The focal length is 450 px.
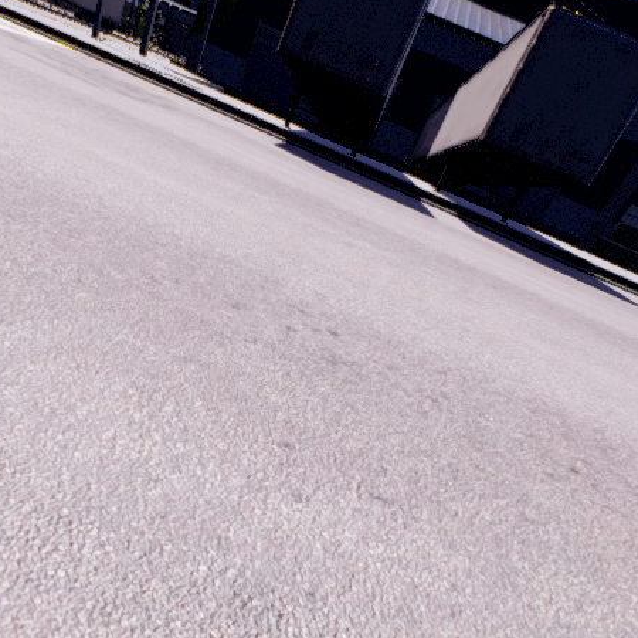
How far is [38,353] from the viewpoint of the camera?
1.36 metres

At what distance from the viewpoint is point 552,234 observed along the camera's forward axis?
26.2m

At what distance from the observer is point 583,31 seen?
992cm

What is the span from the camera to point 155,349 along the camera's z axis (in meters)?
1.65

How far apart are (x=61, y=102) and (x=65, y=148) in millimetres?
2079

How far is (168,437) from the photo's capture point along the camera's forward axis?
51.2 inches

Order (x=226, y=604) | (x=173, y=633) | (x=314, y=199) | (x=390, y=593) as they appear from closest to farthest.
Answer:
(x=173, y=633), (x=226, y=604), (x=390, y=593), (x=314, y=199)

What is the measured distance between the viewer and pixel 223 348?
1860mm

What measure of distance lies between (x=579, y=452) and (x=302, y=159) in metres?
8.83

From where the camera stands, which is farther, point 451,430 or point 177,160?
point 177,160

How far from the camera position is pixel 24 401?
3.87ft

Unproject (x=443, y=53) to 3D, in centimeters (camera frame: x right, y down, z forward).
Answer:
(610, -1333, 2356)

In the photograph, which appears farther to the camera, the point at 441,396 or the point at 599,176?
the point at 599,176

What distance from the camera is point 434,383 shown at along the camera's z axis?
2.44m

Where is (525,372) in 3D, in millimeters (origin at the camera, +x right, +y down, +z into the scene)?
(1389, 365, 3241)

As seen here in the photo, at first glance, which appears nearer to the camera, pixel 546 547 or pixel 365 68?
pixel 546 547

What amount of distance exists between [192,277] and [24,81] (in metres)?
4.84

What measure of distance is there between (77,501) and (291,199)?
4.75 m

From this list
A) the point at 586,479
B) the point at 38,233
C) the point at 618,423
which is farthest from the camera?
the point at 618,423

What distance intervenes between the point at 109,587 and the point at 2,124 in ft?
12.4

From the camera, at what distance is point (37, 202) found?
235 cm

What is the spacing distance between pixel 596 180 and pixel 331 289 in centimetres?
2701

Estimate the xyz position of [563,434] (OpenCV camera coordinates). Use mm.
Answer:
(1297, 622, 2565)
